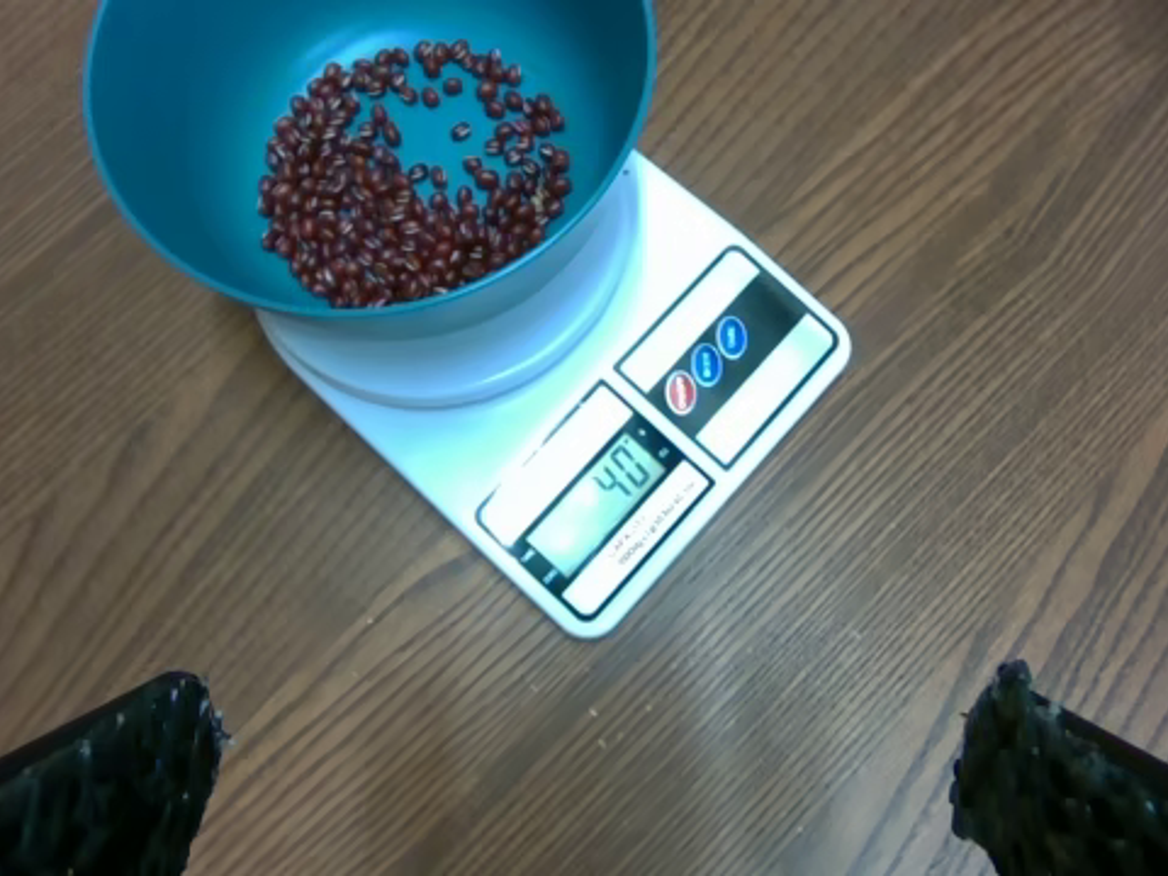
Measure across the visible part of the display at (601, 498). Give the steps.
Actual size ≈ 5.1 cm
Edges: (548, 558), (646, 449)
Size in pixels = sqrt((646 - 548)^2 + (558 - 449)^2) = 147 px
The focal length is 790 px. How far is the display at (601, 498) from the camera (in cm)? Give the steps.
Depth = focal length * actual size / size in pixels = 790 * 5.1 / 147 = 27.4 cm
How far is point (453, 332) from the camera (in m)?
0.260
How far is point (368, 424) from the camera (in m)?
0.281
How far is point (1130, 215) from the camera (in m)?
0.320
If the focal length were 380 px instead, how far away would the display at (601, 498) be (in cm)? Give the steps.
Depth = focal length * actual size / size in pixels = 380 * 5.1 / 147 = 13.2 cm
